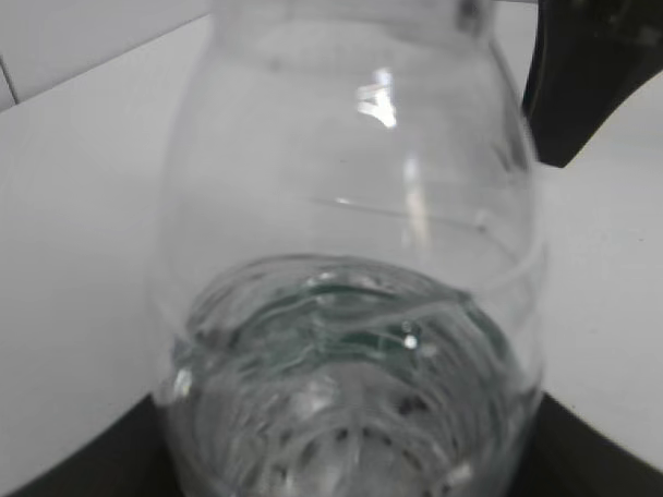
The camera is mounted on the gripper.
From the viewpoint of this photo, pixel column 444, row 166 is 306 millimeters away.
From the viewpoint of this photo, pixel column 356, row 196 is 284 millimeters away.
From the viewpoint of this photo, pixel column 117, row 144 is 344 millimeters away.
